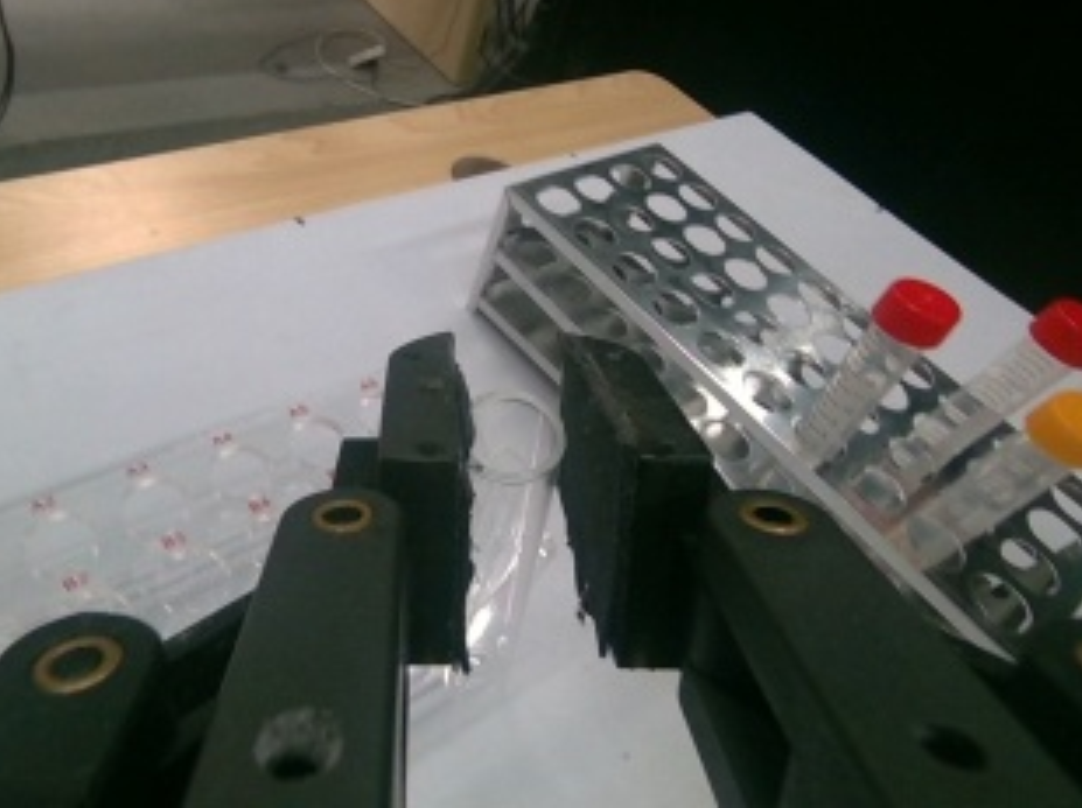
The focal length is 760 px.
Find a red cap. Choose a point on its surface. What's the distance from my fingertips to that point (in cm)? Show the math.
Where the fingertips would meet: at (498, 402), depth ≈ 11.2 cm
Red cap: at (919, 313), depth ≈ 21.5 cm
Forward = object depth - fingertip depth = 21.5 - 11.2 = 10.3 cm
Right of the fingertips ≈ 12.9 cm
Down from the fingertips ≈ -2.4 cm
Distance = √(forward² + right² + down²) = √(10.3² + 12.9² + (-2.4)²) = 16.7 cm
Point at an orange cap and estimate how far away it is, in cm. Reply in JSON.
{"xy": [1076, 428], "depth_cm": 20.9}
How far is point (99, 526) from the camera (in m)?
0.19
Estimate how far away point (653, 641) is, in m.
0.08
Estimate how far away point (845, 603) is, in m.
0.06
